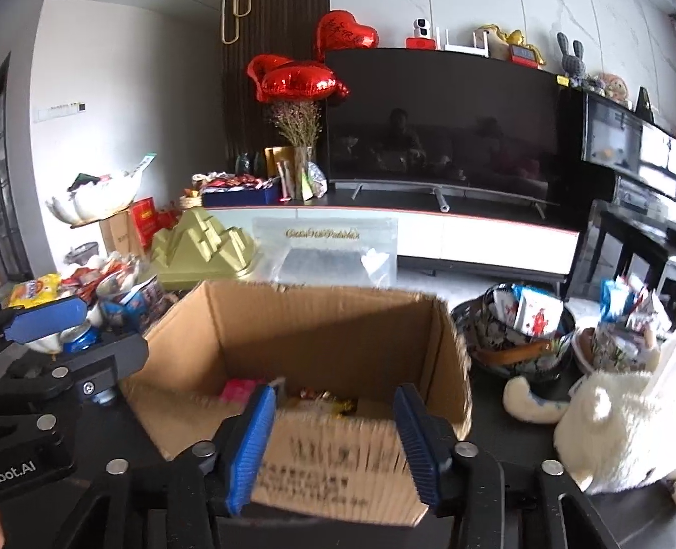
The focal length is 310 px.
From point (221,257), how far is point (160,312)?
A) 0.12 metres
B) 0.04 metres
C) 0.07 metres
A
How far does the camera sit from point (493,541)?
A) 0.04 metres
B) 0.02 metres
C) 0.01 metres
A
delta depth point (344,195) vs point (160,312)?
A) 1.10 metres
B) 0.53 metres
A
distance from point (344,195) to point (183,157)?
A) 2.14 metres
B) 0.99 metres
C) 4.64 metres
D) 0.46 metres
A
